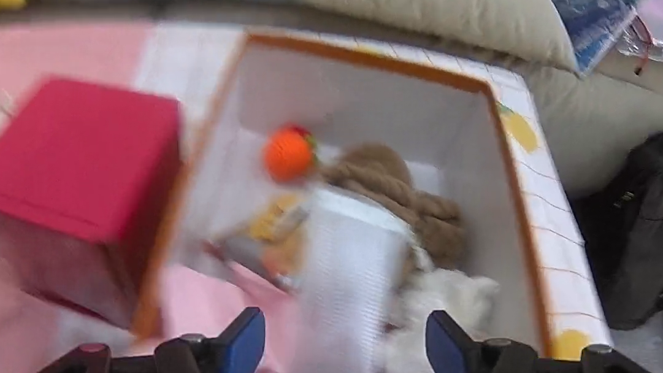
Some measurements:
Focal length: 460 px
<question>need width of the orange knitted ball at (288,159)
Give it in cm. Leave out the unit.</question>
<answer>4.8</answer>
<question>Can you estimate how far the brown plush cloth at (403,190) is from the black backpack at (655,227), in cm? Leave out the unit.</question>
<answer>64.6</answer>
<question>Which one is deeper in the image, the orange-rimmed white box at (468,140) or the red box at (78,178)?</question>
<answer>orange-rimmed white box</answer>
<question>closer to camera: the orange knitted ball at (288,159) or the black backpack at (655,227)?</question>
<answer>orange knitted ball</answer>
